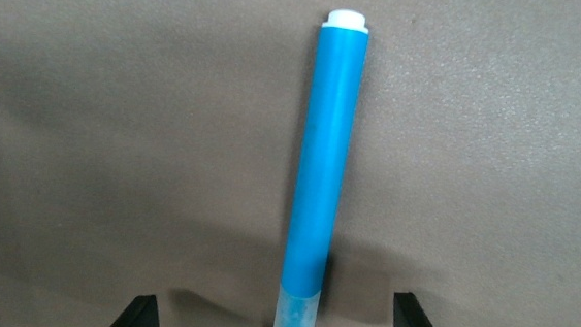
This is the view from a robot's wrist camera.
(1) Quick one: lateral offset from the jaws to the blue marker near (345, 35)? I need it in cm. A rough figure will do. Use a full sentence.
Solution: The sideways correction needed to align the end effector with the blue marker near (345, 35) is 2 centimeters to the right.
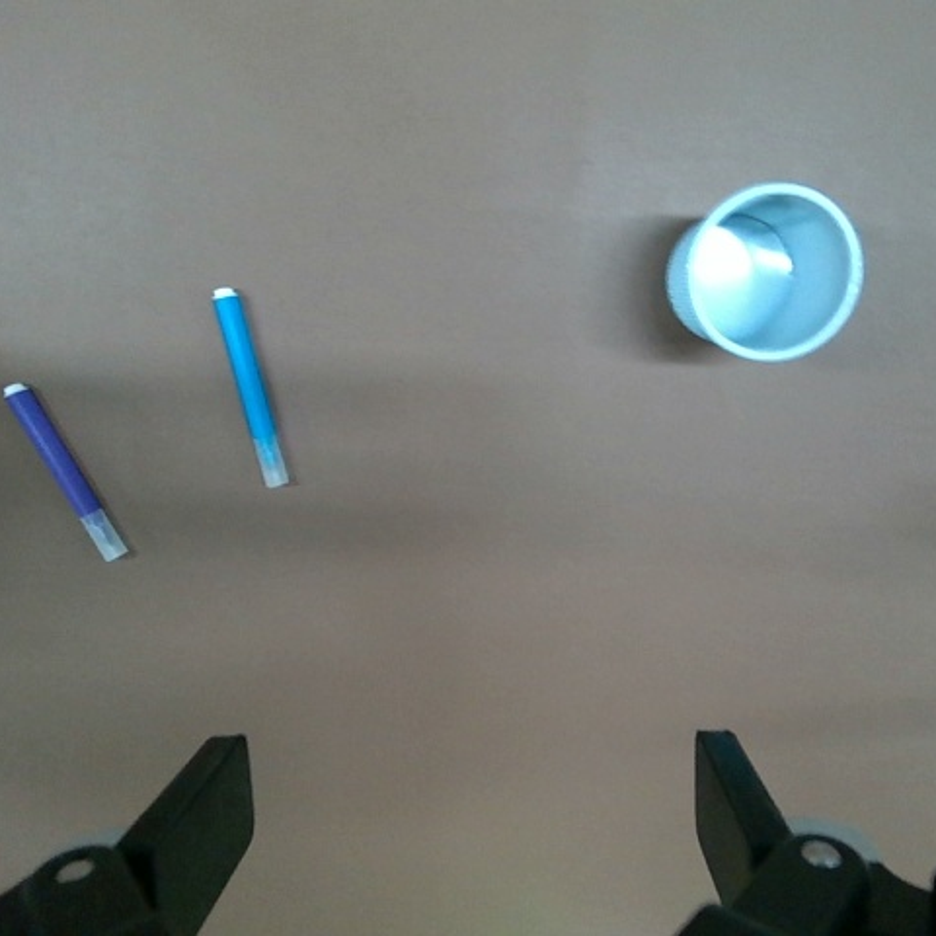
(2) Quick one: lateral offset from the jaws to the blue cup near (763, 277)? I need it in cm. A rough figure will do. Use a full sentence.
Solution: The sideways correction needed to align the end effector with the blue cup near (763, 277) is 16 centimeters to the right.
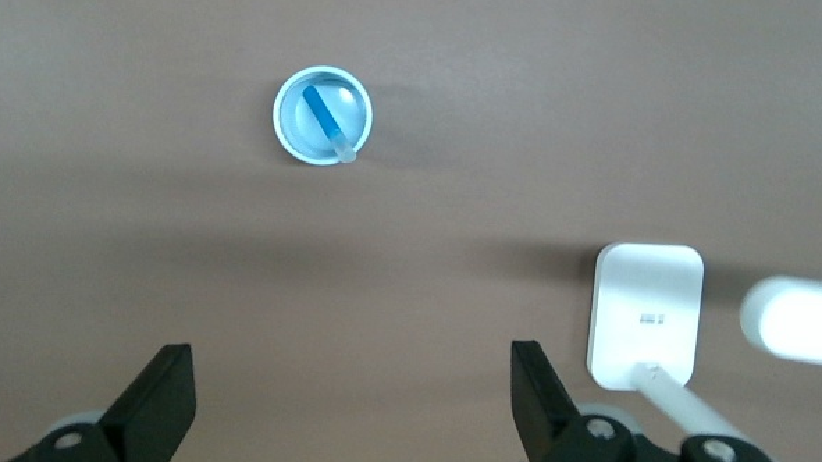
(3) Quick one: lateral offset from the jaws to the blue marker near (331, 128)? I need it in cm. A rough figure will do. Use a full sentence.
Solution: The sideways correction needed to align the end effector with the blue marker near (331, 128) is 4 centimeters to the left.
